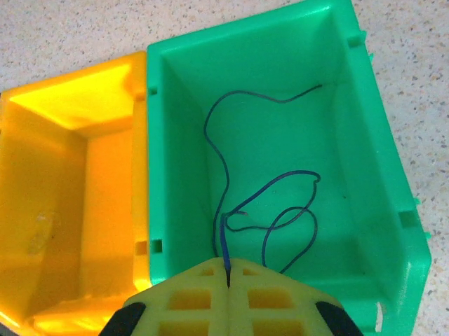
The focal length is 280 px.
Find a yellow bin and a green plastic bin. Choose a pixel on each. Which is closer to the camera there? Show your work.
Yellow bin: at (74, 138), depth: about 24.6 cm
Green plastic bin: at (368, 257), depth: about 15.8 cm
Comparison: 15.8 < 24.6
Closer to the camera: green plastic bin
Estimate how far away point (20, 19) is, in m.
0.352
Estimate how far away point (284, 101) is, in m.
0.212
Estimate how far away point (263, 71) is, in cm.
18.9
